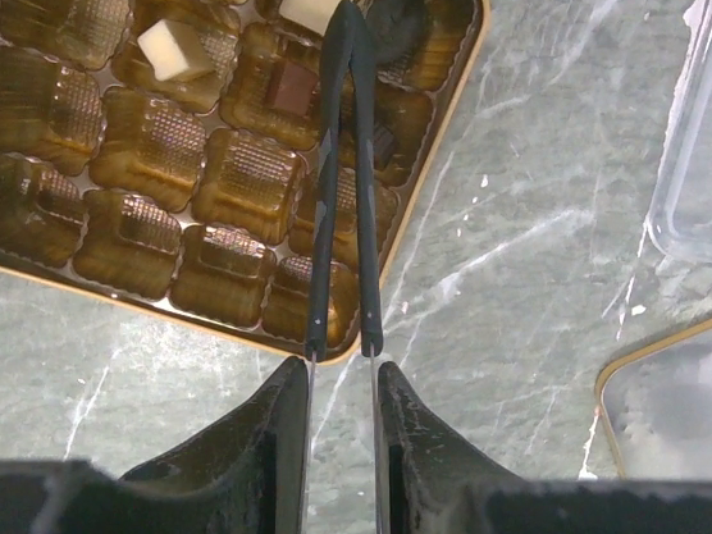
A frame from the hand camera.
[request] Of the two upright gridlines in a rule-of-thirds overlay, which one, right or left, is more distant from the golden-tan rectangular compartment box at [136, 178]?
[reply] right
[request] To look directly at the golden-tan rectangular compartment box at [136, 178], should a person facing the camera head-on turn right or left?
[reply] right
